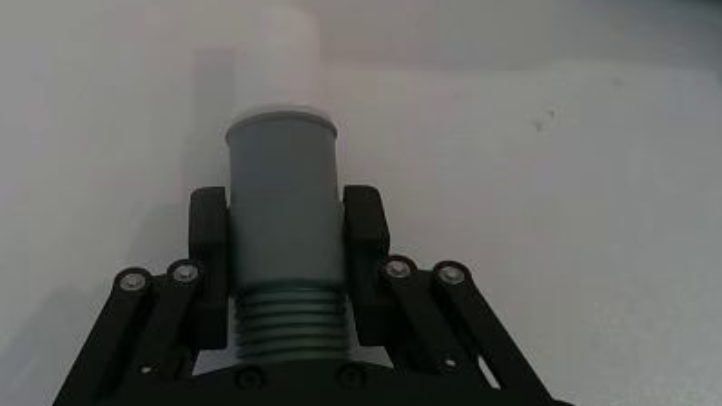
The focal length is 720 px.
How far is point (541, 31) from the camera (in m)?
0.190
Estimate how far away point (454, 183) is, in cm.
17.2
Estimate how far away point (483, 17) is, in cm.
19.3
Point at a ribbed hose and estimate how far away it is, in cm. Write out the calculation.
Position in the image: (287, 323)
Edge pixels: (238, 323), (345, 320)
Size in the image = sqrt((345 - 238)^2 + (323 - 320)^2) = 107 px
Physical size ≈ 2.2 cm
Distance from the camera = focal length * physical size / size in the image = 720 * 2.2 / 107 = 14.8 cm
